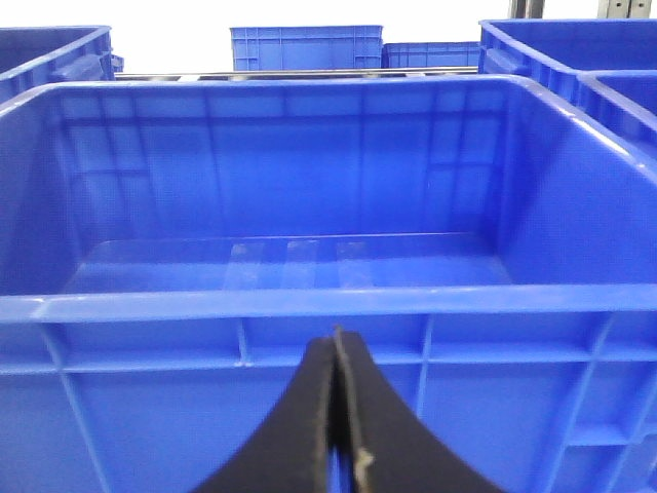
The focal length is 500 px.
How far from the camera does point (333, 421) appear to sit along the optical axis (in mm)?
90

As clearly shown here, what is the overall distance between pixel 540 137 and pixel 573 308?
0.836 feet

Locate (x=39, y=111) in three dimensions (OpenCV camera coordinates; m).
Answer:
(-0.239, -0.103, 0.426)

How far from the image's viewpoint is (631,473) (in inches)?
9.38

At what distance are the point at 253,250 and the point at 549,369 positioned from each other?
13.58 inches

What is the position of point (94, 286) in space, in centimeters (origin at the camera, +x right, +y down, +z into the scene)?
(-20.6, 4.6, 45.6)

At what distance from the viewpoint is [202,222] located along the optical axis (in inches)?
20.07

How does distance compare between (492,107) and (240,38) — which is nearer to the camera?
(492,107)

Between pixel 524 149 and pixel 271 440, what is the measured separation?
1.326 feet

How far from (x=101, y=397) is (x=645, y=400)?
0.218m

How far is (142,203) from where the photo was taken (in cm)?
49.8

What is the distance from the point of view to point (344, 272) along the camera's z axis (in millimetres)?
470

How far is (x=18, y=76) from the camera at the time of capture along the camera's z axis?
1.615ft

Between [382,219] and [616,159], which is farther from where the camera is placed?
[382,219]

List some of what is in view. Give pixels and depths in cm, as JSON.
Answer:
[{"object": "empty blue box", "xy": [308, 307], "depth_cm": 17.5}]

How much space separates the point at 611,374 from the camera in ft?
0.658

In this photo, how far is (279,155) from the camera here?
1.558 ft

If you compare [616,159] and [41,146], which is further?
[41,146]
